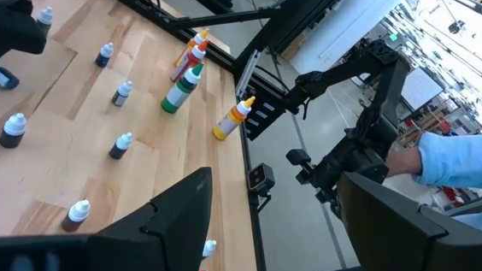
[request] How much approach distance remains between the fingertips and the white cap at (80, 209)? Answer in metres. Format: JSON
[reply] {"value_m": 0.138}
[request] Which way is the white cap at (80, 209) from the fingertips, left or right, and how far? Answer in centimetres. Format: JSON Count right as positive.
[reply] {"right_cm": -18.5}
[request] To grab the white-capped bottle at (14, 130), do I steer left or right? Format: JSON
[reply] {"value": "left"}
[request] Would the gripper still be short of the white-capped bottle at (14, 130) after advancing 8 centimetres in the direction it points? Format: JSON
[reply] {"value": true}
